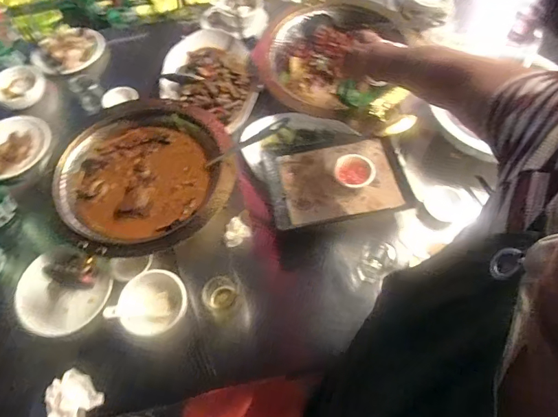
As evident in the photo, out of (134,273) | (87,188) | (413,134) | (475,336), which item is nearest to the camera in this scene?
(475,336)

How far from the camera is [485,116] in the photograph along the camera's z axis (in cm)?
38.0

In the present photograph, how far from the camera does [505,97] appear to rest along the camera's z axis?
0.366 metres

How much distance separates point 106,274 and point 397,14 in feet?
2.581

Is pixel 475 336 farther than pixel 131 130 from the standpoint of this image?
No

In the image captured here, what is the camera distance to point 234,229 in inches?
30.07

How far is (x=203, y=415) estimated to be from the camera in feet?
2.054

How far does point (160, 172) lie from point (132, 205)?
82 millimetres

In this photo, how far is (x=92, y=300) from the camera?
27.84 inches

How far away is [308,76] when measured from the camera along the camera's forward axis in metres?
0.886

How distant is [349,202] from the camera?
740 mm

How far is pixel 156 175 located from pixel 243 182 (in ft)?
0.556

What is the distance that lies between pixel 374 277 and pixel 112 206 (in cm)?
49.3

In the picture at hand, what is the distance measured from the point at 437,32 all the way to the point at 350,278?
578mm

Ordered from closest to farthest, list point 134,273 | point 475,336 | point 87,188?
1. point 475,336
2. point 134,273
3. point 87,188

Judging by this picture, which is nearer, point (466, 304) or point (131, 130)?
point (466, 304)

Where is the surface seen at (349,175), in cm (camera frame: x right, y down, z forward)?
(12.5, -5.9, 74.5)

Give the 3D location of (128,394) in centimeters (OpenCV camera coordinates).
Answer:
(-24.6, 30.5, 68.4)

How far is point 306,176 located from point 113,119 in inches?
16.18

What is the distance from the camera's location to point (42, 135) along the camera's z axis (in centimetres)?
89.0

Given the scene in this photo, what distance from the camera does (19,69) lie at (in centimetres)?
93.3

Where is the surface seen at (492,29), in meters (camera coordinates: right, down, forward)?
(0.614, -0.516, 1.204)

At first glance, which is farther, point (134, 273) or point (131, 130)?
point (131, 130)
